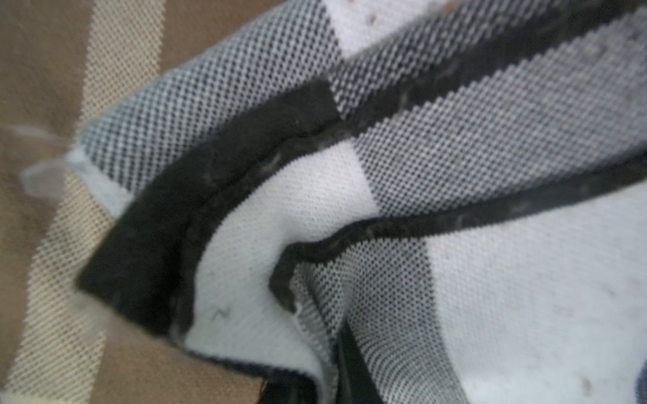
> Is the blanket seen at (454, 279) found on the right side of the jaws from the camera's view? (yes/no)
Yes.
